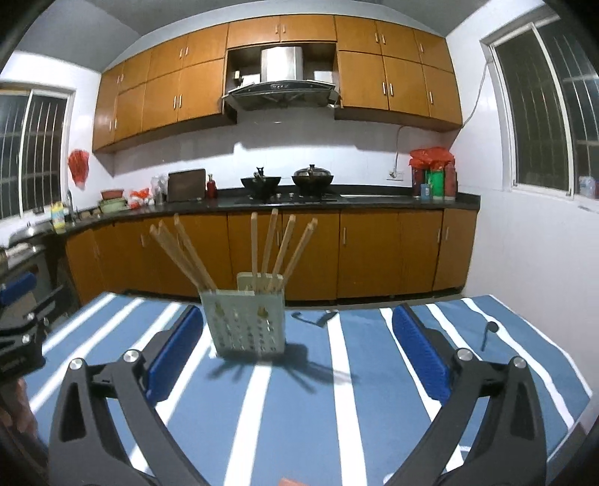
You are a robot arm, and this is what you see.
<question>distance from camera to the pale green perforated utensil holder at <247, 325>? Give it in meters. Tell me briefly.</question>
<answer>About 0.35 meters.</answer>
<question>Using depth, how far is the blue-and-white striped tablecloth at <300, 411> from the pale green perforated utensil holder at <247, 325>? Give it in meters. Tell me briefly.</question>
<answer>Straight line: 0.16 meters.</answer>
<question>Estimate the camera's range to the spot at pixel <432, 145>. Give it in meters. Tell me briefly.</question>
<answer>It's about 1.87 meters away.</answer>
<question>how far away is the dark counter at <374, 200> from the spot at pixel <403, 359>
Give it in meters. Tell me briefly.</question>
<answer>Straight line: 1.42 meters.</answer>
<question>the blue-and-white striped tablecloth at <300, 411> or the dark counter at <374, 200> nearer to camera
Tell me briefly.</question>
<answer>the blue-and-white striped tablecloth</answer>
